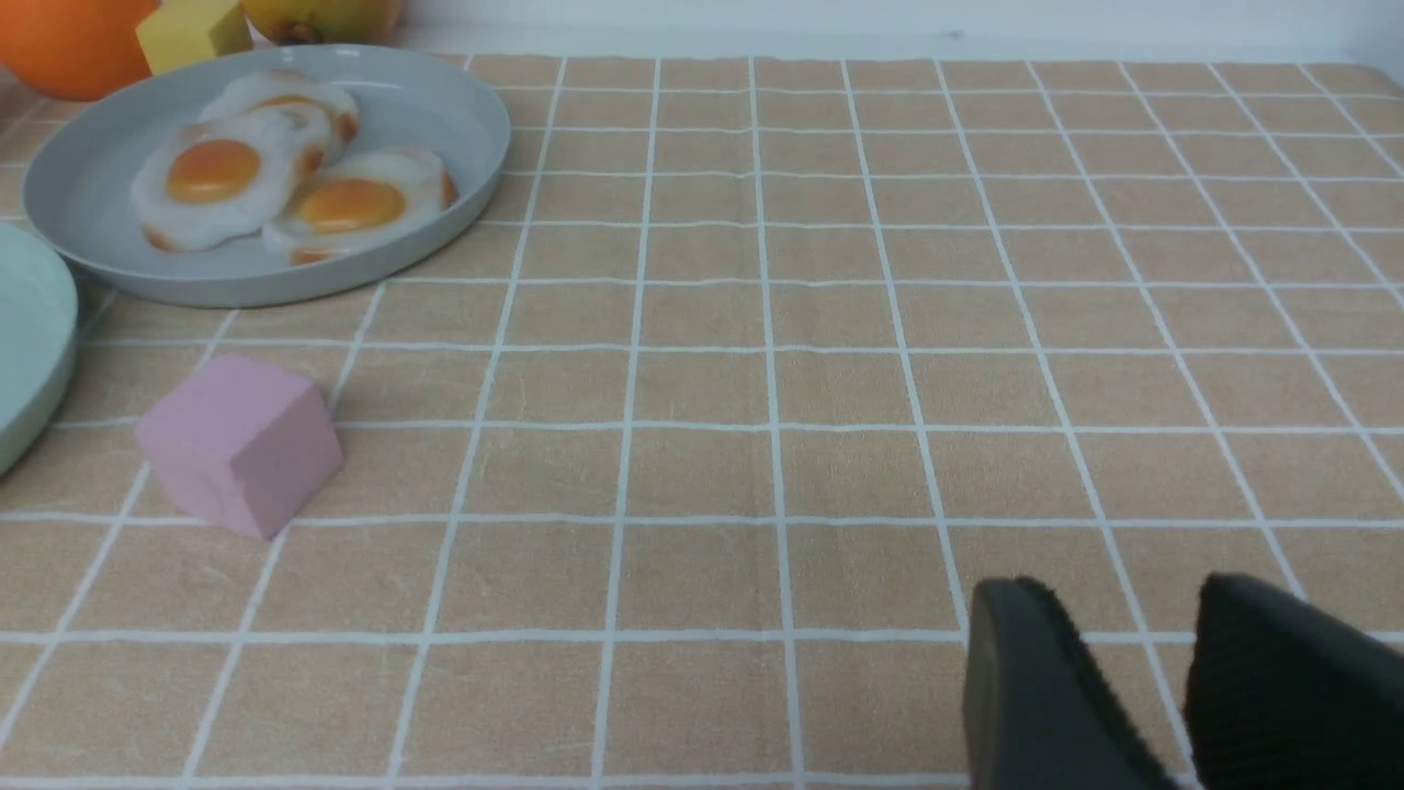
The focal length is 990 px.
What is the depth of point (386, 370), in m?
0.338
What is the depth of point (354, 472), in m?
0.304
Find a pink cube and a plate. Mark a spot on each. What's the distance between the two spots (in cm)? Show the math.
Pink cube: pixel (236, 437), depth ~ 26.6 cm
Plate: pixel (431, 108), depth ~ 46.1 cm
Offset in the image plane ~ 14.7 cm
Depth offset = 46.1 - 26.6 = 19.5 cm
Straight-line distance = sqrt(offset in the image plane**2 + depth offset**2) = sqrt(14.7**2 + 19.5**2) = 24.4 cm
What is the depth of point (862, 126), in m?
0.468
